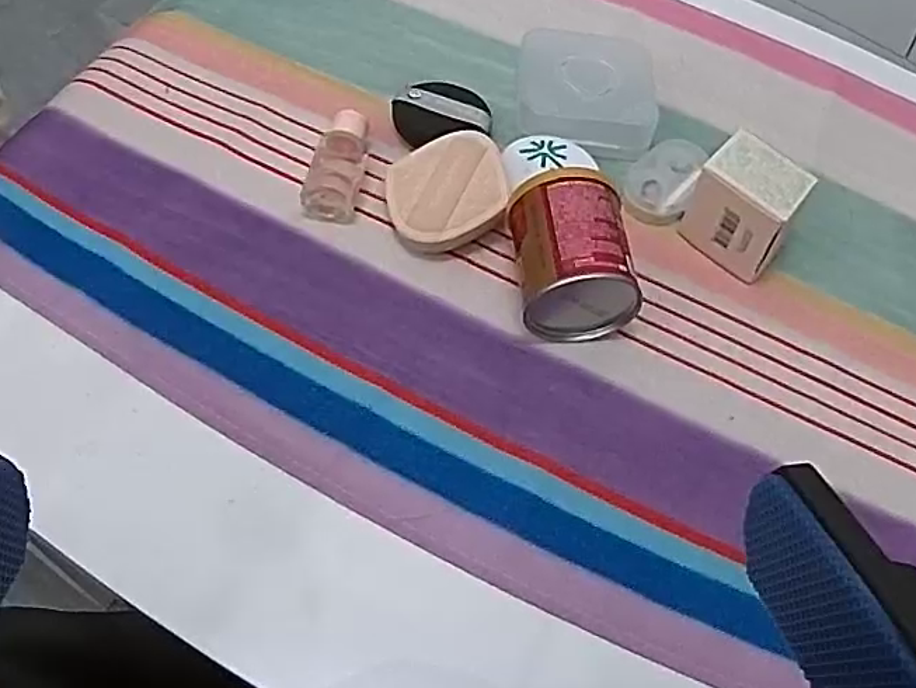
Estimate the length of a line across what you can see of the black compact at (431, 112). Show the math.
Physical size ≈ 5.4 cm
Edge pixels: (393, 119), (487, 103)
Size in pixels = √((487 − 393)² + (119 − 103)²) = 95 px
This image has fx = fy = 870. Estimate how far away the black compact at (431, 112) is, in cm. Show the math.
Distance = focal length × physical size ÷ size in pixels = 870 × 5.4 ÷ 95 = 49.5 cm
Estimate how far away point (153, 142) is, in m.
0.480
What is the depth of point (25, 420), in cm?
37.1
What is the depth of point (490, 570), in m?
0.332
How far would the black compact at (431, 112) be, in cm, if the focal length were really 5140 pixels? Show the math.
Distance = focal length × physical size ÷ size in pixels = 5140 × 5.4 ÷ 95 = 292.2 cm
